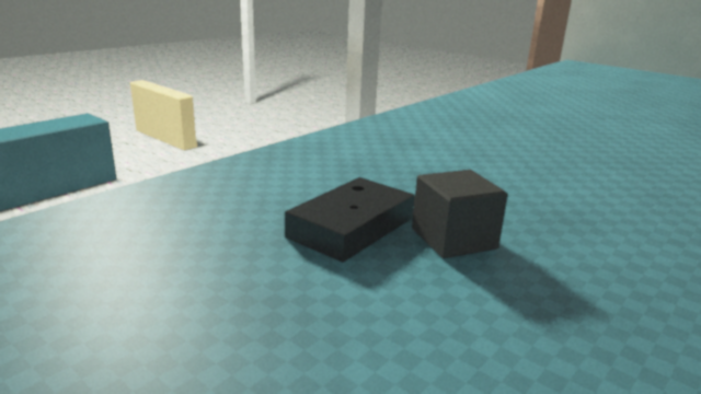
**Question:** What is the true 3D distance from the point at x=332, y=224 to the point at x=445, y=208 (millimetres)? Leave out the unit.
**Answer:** 62

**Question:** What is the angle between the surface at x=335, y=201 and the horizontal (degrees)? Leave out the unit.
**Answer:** 0

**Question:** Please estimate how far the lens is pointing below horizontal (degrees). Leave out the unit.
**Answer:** 24

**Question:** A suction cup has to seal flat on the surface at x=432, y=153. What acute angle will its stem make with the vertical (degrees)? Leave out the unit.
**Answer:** 0

